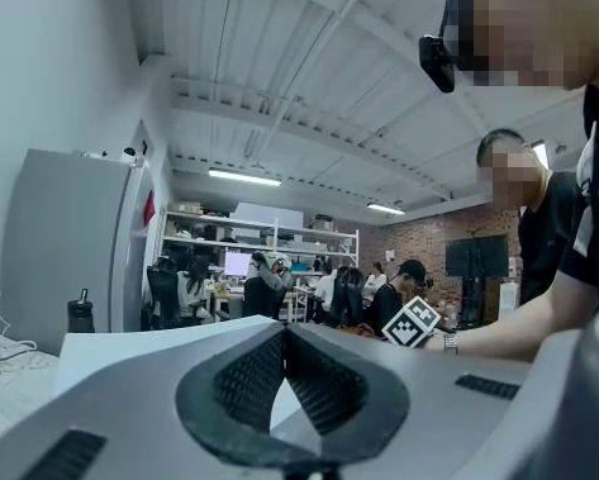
Q1. Find the real distance, not the image one, between pixel (328,293) and pixel (379,84). Roughly is fine. Spell it out.
A1. nine feet

Q2. Find the real distance, not the image one, between pixel (310,91) and pixel (207,134). Roughly is fine. Spell it out.
A2. five feet

Q3. Find the real distance, not the image one, between pixel (269,169) and pixel (233,267). Roughly is fine. Spell it out.
A3. seven feet

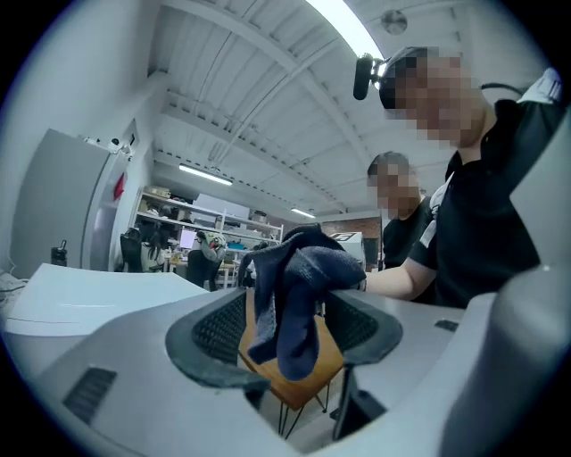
Q4. Find the real distance, not the image one, between pixel (227,105) and pixel (373,136). Roughly is fine. Spell it out.
A4. seven feet

Q5. Find the real distance, not the image one, between pixel (341,114) and pixel (179,118). Roughly is fine. Spell it out.
A5. seven feet

Q6. Find the real distance, not the image one, between pixel (316,138) and pixel (167,200). Roughly is fine. Spell it out.
A6. ten feet

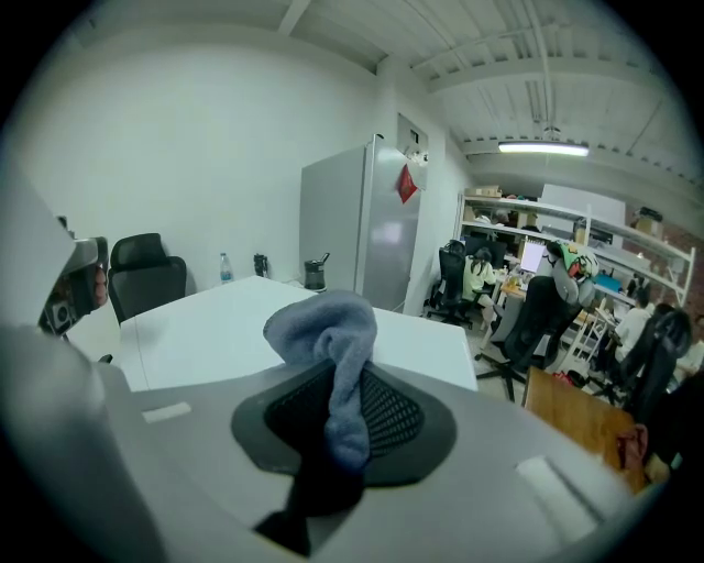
Q7. Find the real distance, not the image one, between pixel (325,223) and pixel (263,152). Roughly is fine. Spell it out.
A7. two feet

Q8. Find the real distance, not the image one, between pixel (440,231) and pixel (447,365). Roughly is fine. Spell it out.
A8. eight feet

Q9. Find the real distance, not the image one, between pixel (366,178) and pixel (465,295). Roughly is fine. Spell it out.
A9. six feet

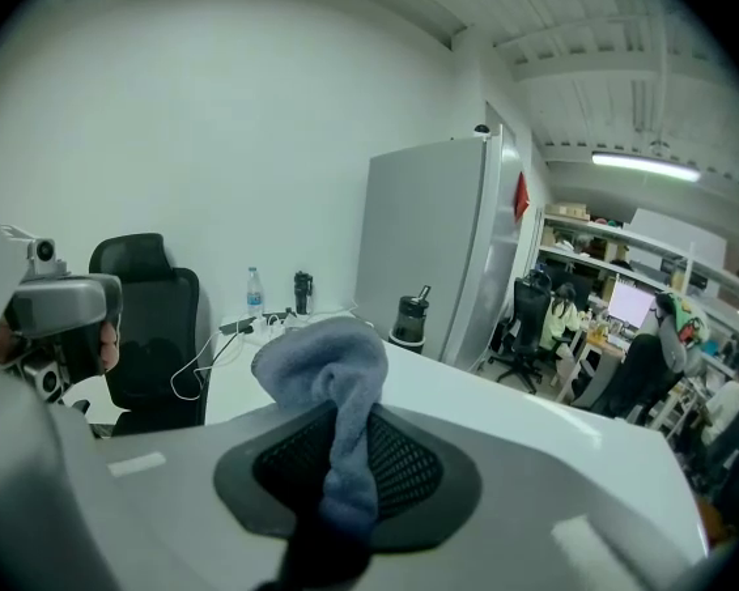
Q10. Find the real distance, not the image one, between pixel (502,268) and pixel (190,400). Roughly is fine. Spell it out.
A10. four feet

Q11. Find the real distance, not the image one, between pixel (425,330) and pixel (521,237). Roughly is fine. Spell it out.
A11. seven feet

Q12. Find the real distance, not the image one, between pixel (369,292) and pixel (301,323). Roughly is fine. Spell it out.
A12. one foot

